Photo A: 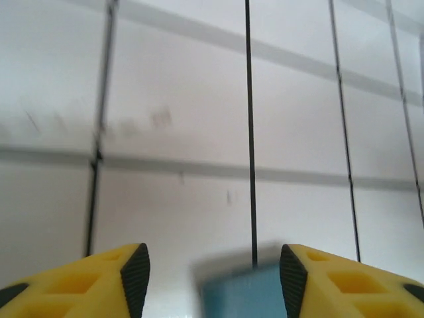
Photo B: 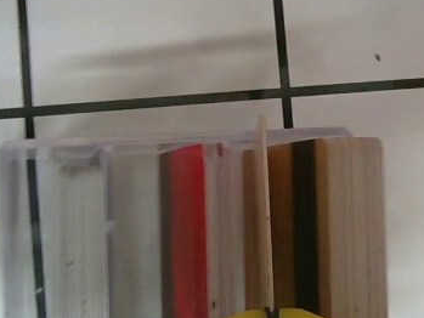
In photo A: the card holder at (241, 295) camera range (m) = 0.161
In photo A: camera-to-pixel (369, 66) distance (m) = 0.266
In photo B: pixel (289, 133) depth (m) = 0.184
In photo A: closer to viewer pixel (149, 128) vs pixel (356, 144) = pixel (149, 128)
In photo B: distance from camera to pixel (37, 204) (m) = 0.191
